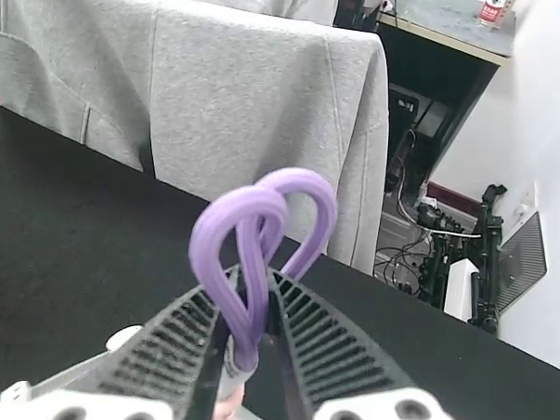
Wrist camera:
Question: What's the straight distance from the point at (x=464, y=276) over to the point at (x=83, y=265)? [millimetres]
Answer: Straight line: 1175 mm.

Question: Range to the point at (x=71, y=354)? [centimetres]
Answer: 41.5 cm.

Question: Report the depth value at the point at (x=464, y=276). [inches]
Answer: Depth: 52.3 in.

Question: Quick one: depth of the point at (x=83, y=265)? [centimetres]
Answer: Depth: 49.0 cm.

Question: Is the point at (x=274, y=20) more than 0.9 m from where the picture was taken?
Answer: nope

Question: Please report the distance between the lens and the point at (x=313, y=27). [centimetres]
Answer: Its depth is about 51.8 cm.

